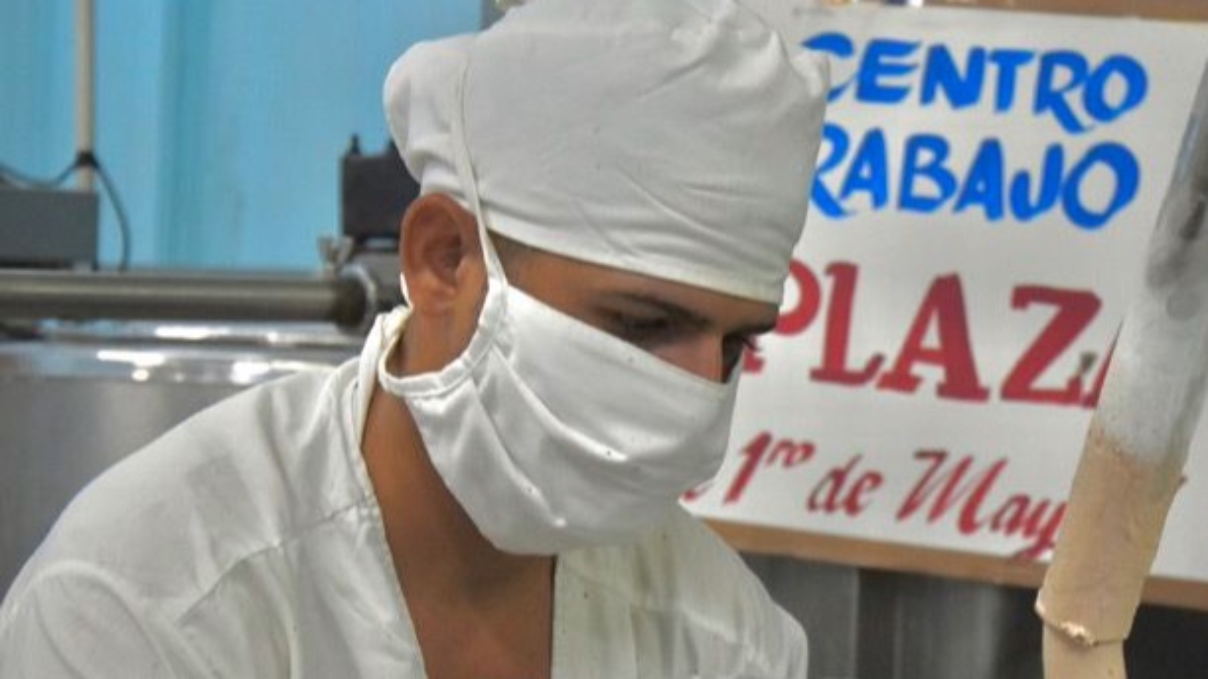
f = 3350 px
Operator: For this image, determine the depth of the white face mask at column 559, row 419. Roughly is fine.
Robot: ~153 centimeters.
